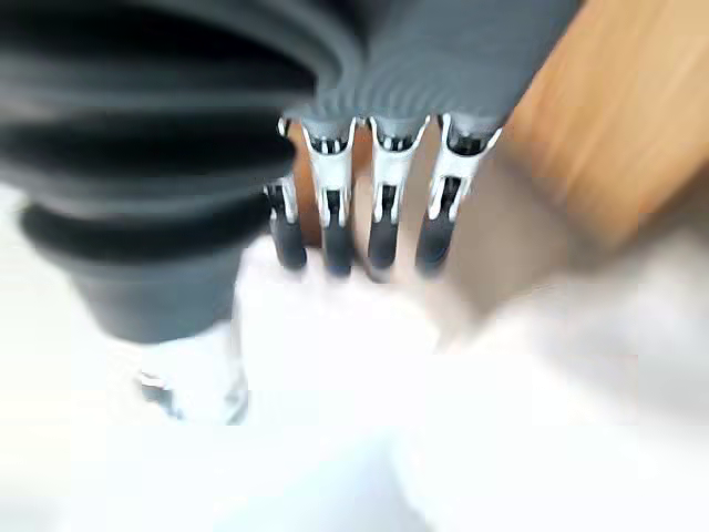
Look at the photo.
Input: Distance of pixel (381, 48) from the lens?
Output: I'd say 5.8 centimetres.
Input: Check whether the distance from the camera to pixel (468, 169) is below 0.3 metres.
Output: yes
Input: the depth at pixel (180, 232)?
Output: Close to 7.0 centimetres.
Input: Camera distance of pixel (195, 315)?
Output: Looks like 10.5 centimetres.
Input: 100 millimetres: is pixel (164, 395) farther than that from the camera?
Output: yes
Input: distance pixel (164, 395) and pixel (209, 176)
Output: Just about 19.8 centimetres.
